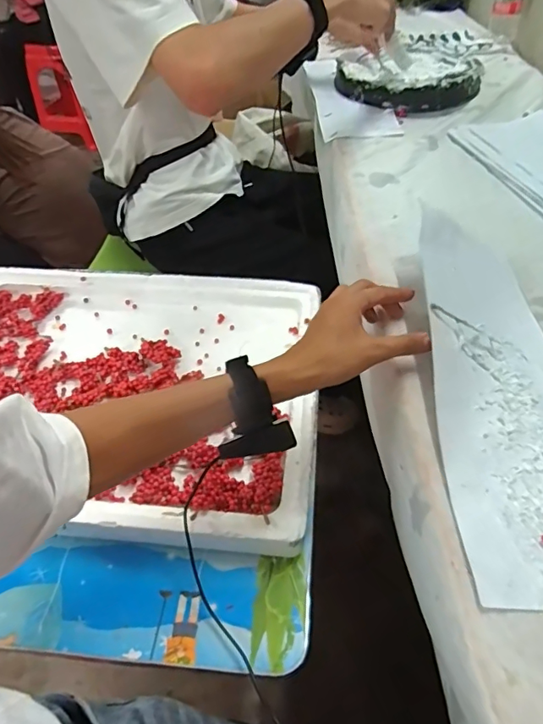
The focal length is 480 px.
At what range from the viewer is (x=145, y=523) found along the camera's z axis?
53.7 centimetres

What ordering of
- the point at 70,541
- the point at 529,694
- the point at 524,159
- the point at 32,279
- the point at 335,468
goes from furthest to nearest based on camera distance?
the point at 335,468 > the point at 32,279 > the point at 524,159 > the point at 70,541 > the point at 529,694

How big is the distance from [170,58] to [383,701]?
96.5cm

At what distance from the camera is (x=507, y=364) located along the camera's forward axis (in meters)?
0.469

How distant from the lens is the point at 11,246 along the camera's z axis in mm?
1288

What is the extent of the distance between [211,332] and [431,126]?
54.7cm

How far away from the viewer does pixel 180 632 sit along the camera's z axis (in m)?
0.508

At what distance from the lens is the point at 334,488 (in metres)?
1.207

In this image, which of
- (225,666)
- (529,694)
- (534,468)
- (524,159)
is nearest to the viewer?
(529,694)

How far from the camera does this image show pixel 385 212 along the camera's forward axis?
681 mm

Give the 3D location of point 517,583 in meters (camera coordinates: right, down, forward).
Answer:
(0.166, 0.150, 0.326)

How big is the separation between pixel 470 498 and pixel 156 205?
0.727 meters

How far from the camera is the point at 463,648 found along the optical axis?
1.023ft

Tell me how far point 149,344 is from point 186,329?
7.6 centimetres

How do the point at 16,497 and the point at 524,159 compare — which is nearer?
the point at 16,497

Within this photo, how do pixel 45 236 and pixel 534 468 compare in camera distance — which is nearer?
pixel 534 468

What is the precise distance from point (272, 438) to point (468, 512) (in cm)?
17.7

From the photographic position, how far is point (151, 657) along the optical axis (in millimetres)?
492

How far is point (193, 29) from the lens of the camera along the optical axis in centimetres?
56.3

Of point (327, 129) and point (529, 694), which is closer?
point (529, 694)

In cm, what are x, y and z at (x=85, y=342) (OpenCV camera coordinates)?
(-30.2, -3.2, 78.3)

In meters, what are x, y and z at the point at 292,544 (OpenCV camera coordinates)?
(0.023, 0.198, 0.523)

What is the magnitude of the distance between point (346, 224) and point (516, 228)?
0.226m
